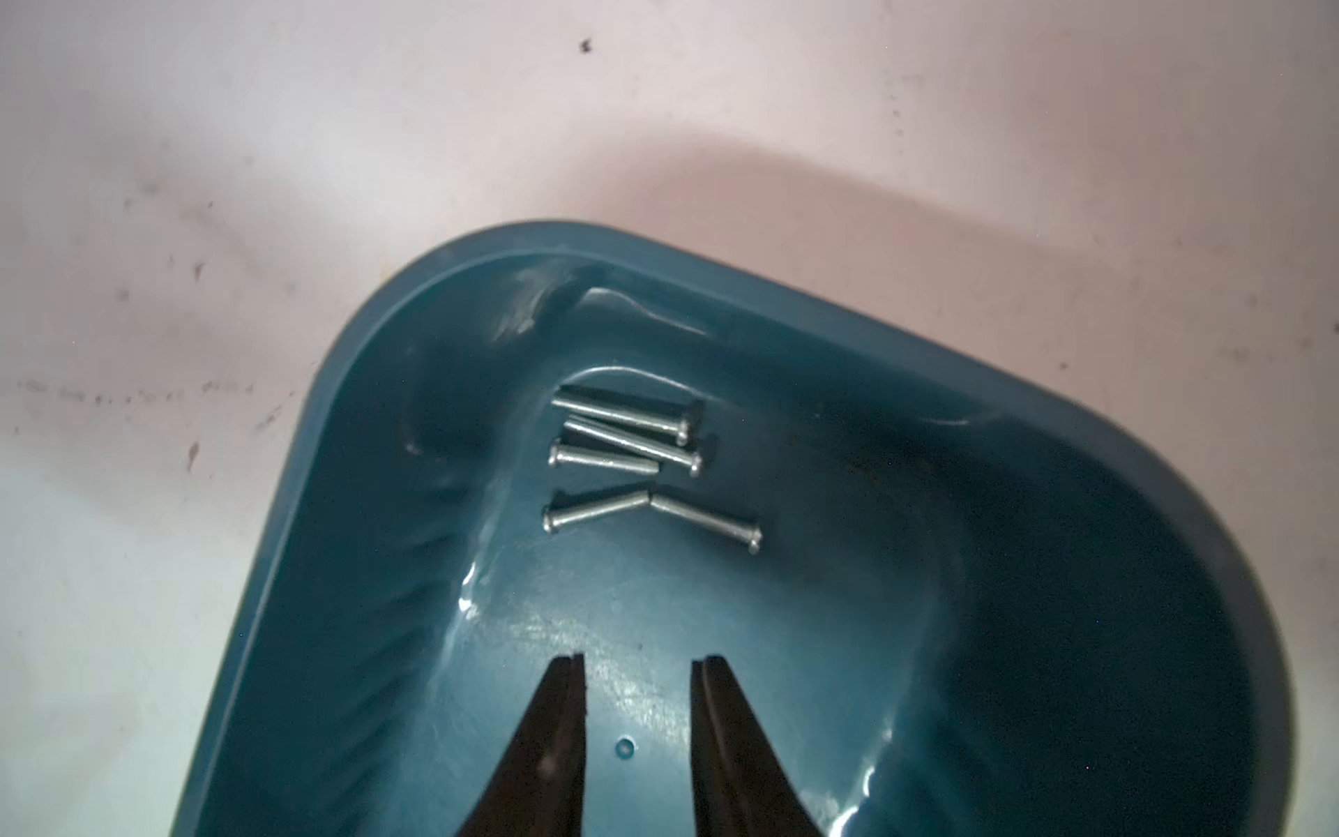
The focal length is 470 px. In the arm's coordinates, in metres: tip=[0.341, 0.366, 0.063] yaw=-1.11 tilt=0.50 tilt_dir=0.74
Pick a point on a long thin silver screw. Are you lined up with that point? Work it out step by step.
Long thin silver screw: at (746, 533)
Spot straight below the gripper: (679, 597)
Gap right in the picture ≈ 0.021 m
Gap up in the picture ≈ 0.019 m
Picture right, in the arm's axes = (cos(yaw), sin(yaw)) = (cos(-1.11), sin(-1.11)) = (0.445, -0.896)
Picture up, in the arm's axes = (-sin(yaw), cos(yaw)) = (0.896, 0.445)
Move = gap right * picture right + gap up * picture up = 0.021 * (0.445, -0.896) + 0.019 * (0.896, 0.445) = (0.026, -0.010) m
Goal = tip + move = (0.341, 0.366) + (0.026, -0.010) = (0.367, 0.356) m
Length of the move = sqrt(0.026^2 + (-0.010)^2) = 0.028 m
Lined up (within 0.02 m)? 0.028 >= 0.02, so no
